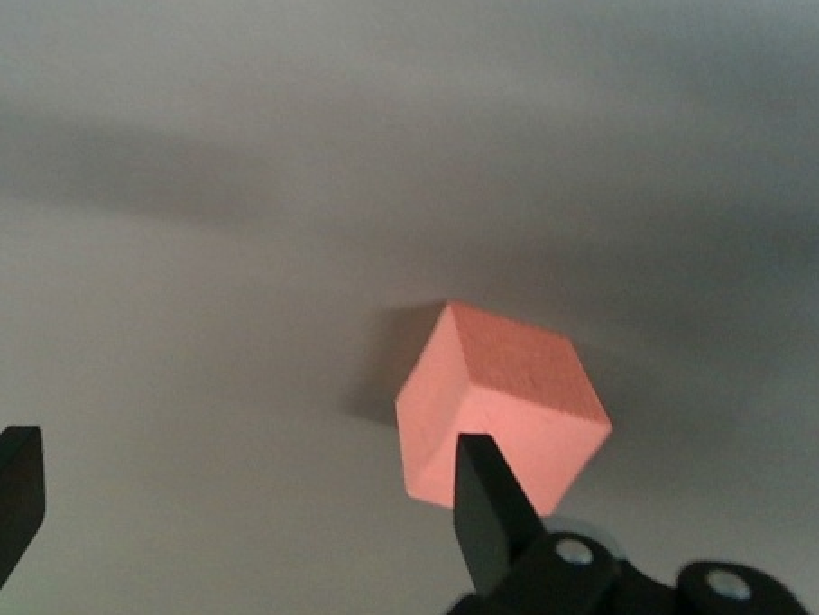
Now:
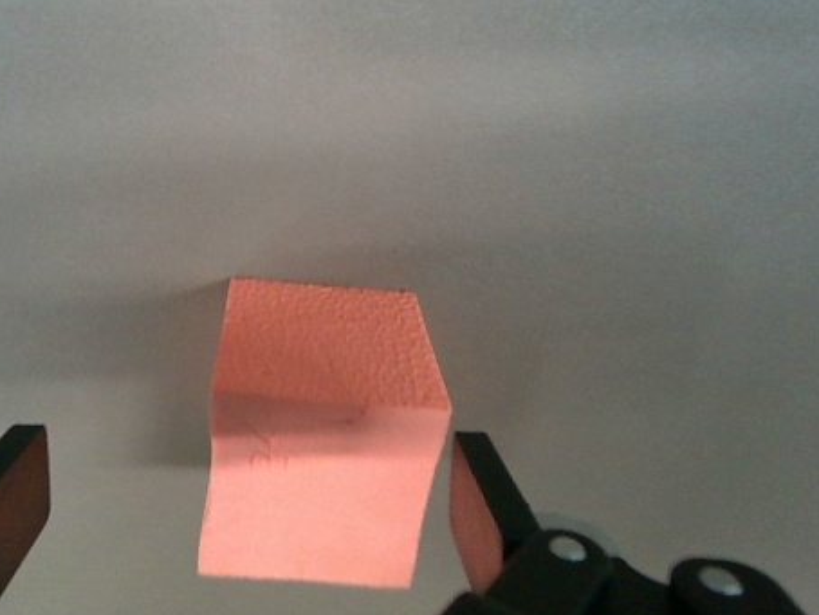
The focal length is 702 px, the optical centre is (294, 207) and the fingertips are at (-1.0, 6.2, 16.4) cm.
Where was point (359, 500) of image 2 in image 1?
[537, 471]
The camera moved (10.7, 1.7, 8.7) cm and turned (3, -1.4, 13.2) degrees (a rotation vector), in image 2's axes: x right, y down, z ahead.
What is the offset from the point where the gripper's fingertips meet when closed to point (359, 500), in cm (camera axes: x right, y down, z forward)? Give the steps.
Match in image 1: (537, 471)
Lens distortion: small
Corrected for the turn = (537, 471) rotated by (-3, 1.4, -13.2) degrees = (621, 449)
Shift in x = 621 − 359 = 262 px
Pixels from centre = 621 − 294 = 327 px
Depth = (focal length × move right − pixels from centre × move ahead) / shift = (702 × 10.7 − 327 × 8.7) / 262 = (7511.4 − 2844.9) / 262 = 4666.5 / 262 = 17.8 cm
Right of the camera = (x − centre x) × depth / focal length = (359 − 294) × 17.8 / 702 = 1.6 cm
Down from the camera = (y − centre y) × depth / focal length = (500 − 207) × 17.8 / 702 = 7.4 cm
Offset = (right, down, depth) − fingertips = (1.6, 7.4, 17.8) − (-1.0, 6.2, 16.4) = (2.6, 1.2, 1.4) cm
Would closing now pinch that exact spot? maybe
